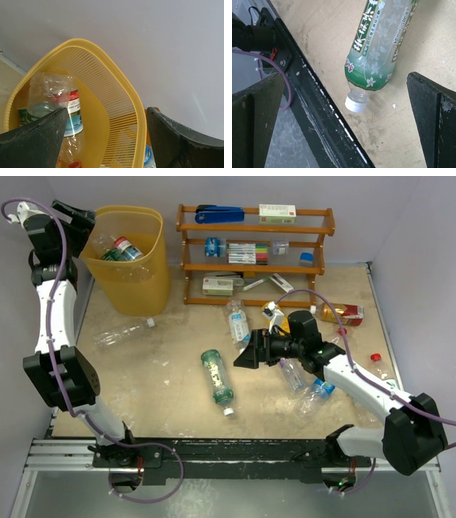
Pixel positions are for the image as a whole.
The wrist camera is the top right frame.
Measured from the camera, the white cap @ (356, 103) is 29.3 cm away.
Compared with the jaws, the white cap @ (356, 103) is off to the right.
